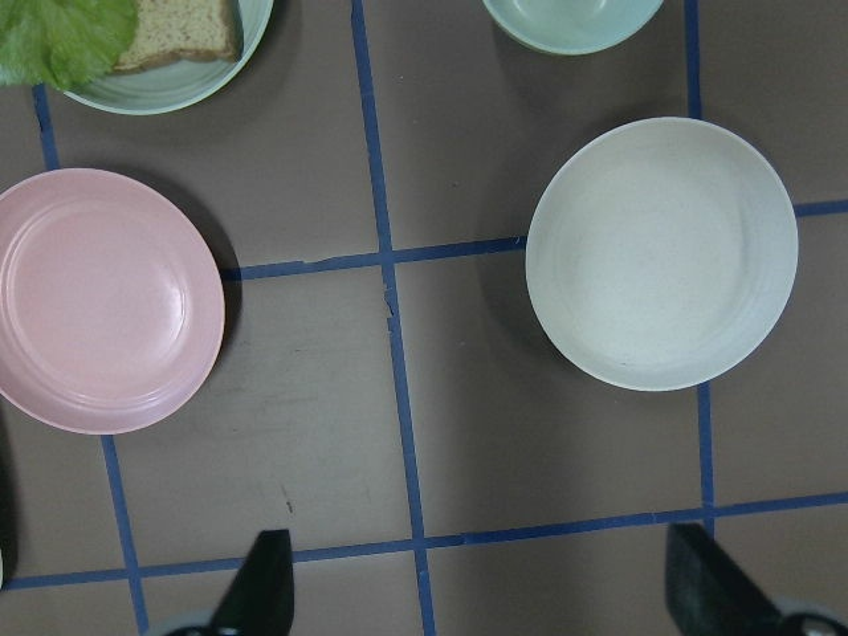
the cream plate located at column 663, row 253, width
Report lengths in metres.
roughly 0.202 metres

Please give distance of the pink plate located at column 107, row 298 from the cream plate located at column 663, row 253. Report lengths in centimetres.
roughly 43.1 centimetres

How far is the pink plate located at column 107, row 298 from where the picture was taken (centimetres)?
roughly 47.6 centimetres

